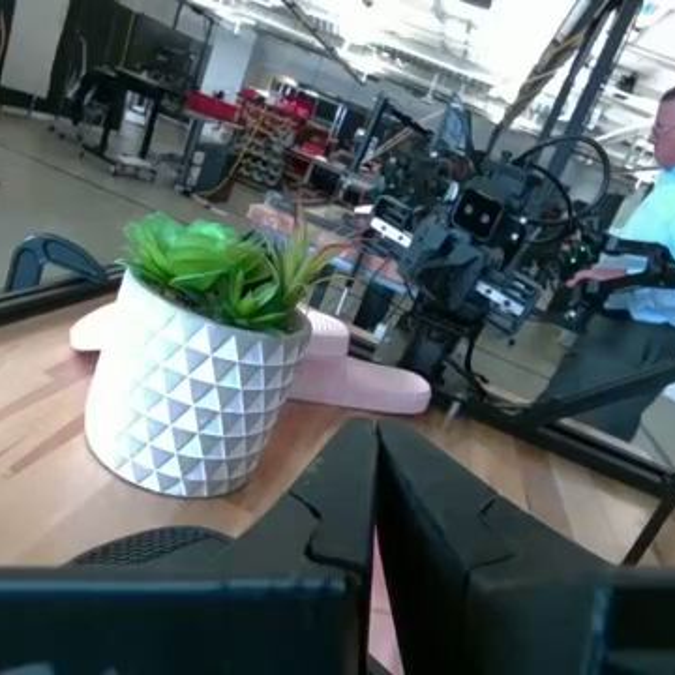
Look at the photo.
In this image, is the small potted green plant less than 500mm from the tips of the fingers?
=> Yep.
